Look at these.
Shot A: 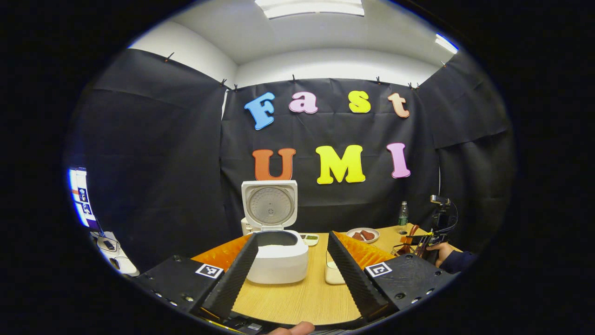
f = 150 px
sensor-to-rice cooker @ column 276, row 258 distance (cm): 32.1
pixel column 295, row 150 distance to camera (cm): 98.3
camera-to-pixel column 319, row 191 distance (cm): 92.2
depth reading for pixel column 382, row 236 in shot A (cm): 63.7
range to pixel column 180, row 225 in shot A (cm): 60.9
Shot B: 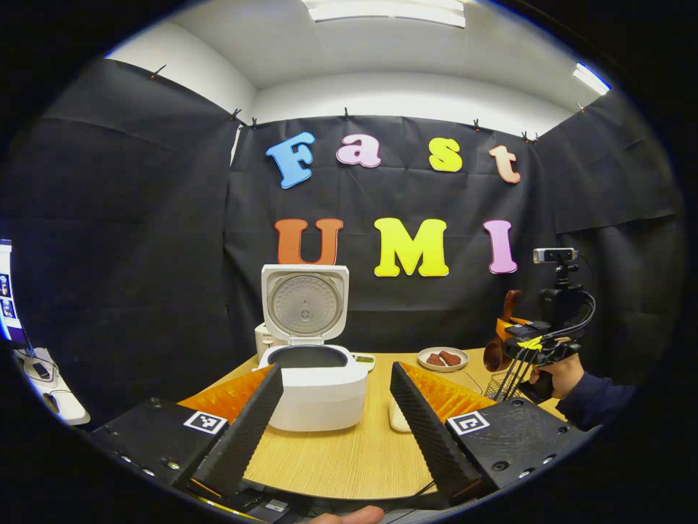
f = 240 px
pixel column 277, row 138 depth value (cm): 101.3
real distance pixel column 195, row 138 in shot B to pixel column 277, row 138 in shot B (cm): 43.9
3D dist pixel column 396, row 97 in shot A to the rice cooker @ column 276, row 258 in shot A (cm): 139.1
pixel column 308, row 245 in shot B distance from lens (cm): 98.2
